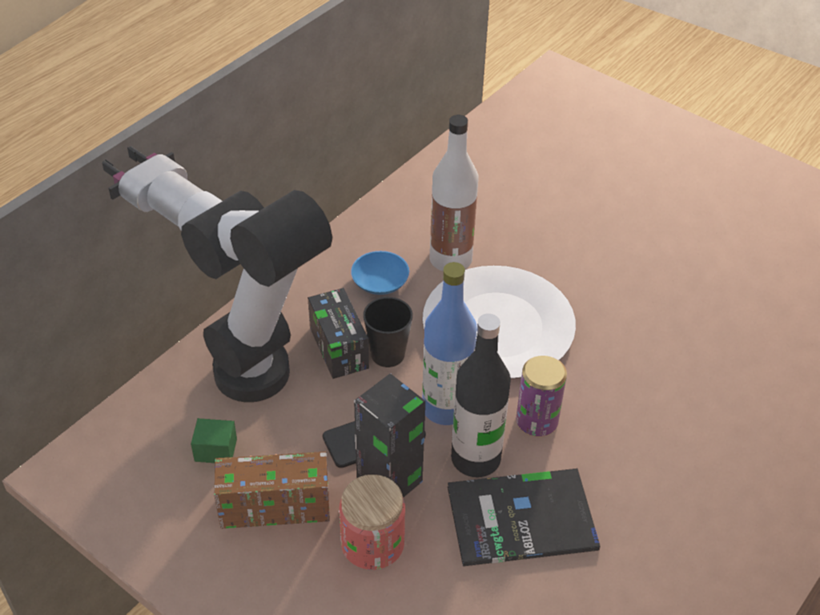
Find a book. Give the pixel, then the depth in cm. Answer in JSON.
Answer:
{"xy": [521, 517], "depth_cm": 164.3}

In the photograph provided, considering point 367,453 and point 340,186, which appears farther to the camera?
point 340,186

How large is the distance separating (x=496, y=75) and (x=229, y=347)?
2.431 metres

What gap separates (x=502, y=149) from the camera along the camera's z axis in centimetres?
223.4

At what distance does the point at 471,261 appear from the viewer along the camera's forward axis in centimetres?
201.1

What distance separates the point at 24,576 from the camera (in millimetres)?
2145

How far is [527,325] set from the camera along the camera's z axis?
1.910 m

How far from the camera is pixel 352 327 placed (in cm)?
180.4

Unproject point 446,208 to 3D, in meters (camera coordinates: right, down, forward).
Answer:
(0.060, -0.163, 1.893)

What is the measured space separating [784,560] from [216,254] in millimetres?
905

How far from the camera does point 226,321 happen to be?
1.724m

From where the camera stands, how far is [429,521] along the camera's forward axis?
1.650 m

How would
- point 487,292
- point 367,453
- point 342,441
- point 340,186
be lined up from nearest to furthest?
point 367,453 < point 342,441 < point 487,292 < point 340,186

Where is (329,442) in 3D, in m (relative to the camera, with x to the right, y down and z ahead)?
(-0.122, 0.204, 1.734)

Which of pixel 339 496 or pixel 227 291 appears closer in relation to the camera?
pixel 339 496

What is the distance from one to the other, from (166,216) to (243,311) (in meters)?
0.189

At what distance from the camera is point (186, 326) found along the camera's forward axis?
218.1cm

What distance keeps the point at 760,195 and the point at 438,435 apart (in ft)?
2.737

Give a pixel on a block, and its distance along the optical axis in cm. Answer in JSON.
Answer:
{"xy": [213, 440], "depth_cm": 168.6}
